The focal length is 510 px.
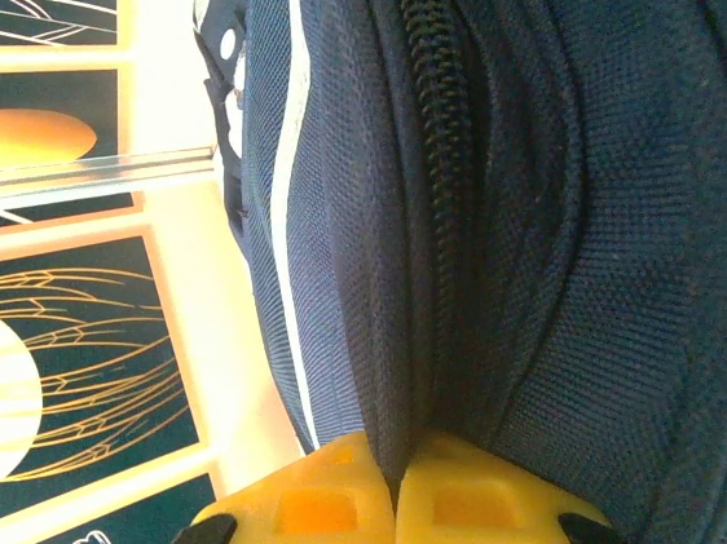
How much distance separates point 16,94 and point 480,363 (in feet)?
2.009

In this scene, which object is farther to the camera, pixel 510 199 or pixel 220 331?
pixel 220 331

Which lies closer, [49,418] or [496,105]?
[496,105]

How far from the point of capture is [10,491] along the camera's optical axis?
0.625 m

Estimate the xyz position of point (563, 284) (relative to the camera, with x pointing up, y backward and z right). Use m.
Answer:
(-0.002, -0.069, 0.028)

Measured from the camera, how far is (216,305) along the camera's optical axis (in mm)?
762

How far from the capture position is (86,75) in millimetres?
527

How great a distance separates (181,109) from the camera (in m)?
0.639

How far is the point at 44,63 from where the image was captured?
1.617 feet

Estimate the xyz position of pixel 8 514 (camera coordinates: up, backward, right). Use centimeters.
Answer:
(-28.9, -62.0, -42.2)

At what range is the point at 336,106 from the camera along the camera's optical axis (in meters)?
0.071

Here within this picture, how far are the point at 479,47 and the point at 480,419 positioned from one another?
56mm

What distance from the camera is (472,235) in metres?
0.073

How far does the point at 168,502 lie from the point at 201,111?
51.5 cm

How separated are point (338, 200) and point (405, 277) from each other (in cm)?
1.5

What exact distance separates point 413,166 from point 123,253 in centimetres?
74.8

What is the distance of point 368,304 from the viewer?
73mm

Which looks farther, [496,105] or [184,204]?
[184,204]

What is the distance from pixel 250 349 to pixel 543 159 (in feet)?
2.407

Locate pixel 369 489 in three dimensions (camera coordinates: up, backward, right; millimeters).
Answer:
(-29, -69, 1)

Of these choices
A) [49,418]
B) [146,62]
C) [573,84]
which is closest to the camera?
[573,84]

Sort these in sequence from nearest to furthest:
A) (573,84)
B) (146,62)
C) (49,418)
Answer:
(573,84) < (146,62) < (49,418)

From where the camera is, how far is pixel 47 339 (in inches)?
26.48
